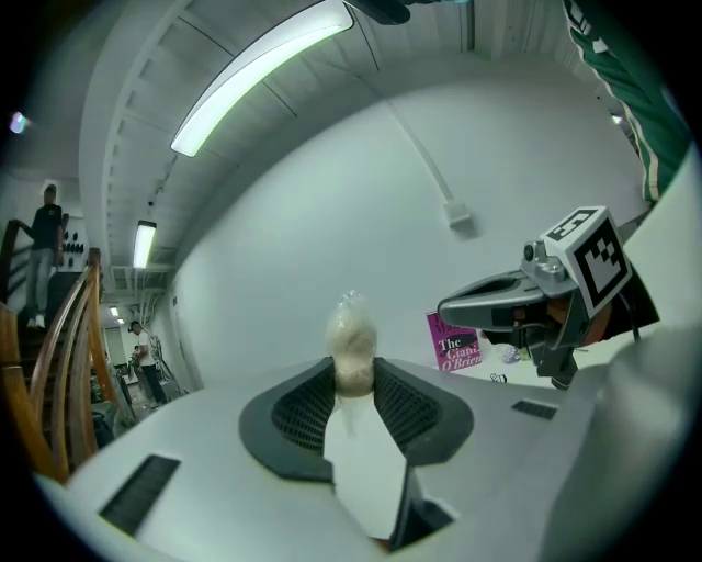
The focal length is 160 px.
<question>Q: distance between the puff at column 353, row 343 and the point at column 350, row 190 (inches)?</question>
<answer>roughly 31.7 inches</answer>
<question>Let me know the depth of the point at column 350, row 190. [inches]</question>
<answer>roughly 29.5 inches</answer>
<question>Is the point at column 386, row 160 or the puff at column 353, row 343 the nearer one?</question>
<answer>the puff at column 353, row 343</answer>
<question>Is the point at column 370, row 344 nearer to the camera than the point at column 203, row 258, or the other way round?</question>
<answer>the point at column 370, row 344</answer>
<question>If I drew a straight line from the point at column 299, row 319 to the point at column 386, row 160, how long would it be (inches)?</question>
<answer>roughly 36.5 inches</answer>
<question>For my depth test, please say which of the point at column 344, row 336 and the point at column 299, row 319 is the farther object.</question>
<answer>the point at column 299, row 319</answer>
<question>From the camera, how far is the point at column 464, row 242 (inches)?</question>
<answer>roughly 22.5 inches</answer>
